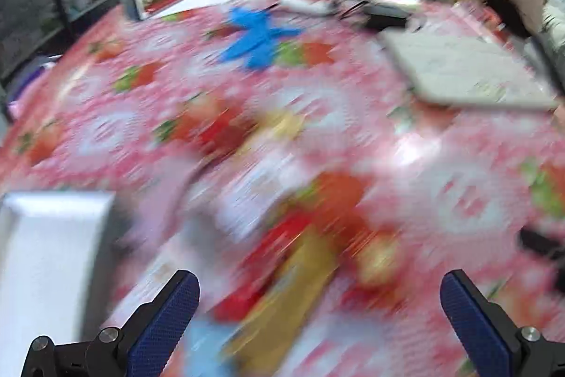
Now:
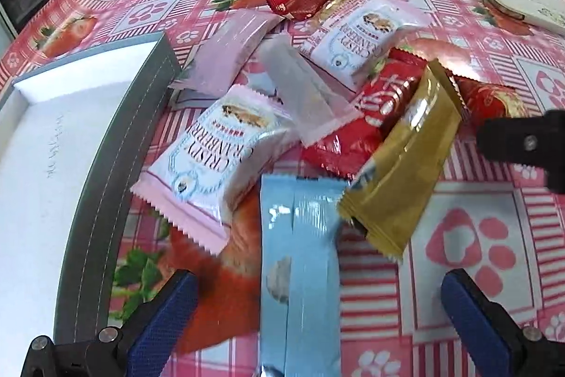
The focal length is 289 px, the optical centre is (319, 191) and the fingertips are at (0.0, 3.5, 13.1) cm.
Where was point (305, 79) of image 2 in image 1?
[209, 244]
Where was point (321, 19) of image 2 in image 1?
[226, 177]
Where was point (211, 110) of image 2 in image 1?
[149, 268]
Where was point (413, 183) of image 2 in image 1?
[279, 334]
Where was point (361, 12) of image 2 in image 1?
[251, 178]
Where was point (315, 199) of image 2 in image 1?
[217, 339]
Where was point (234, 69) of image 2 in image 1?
[164, 225]
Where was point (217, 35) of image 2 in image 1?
[154, 182]
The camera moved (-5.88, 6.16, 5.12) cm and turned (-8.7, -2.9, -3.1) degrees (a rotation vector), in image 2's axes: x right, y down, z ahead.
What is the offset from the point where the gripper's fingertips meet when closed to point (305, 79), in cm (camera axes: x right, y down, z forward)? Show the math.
Match in image 1: (209, 244)
Lens distortion: too large to triangulate
Depth ≈ 13.7 cm
Right of the camera ≈ -0.7 cm
Down from the camera ≈ -5.6 cm
Offset = (right, down, depth) - fingertips = (-0.7, -5.6, 13.7) - (0.0, 3.5, 13.1) = (-0.7, -9.1, 0.6) cm
Between the fingers? no
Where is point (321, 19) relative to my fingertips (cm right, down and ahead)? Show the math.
Match in image 1: (226, 177)
Lens distortion: too large to triangulate
Depth ≈ 15.6 cm
Right of the camera ≈ 0.1 cm
Down from the camera ≈ -10.6 cm
Offset = (right, down, depth) - fingertips = (0.1, -10.6, 15.6) - (0.0, 3.5, 13.1) = (0.1, -14.1, 2.5) cm
Between the fingers? no
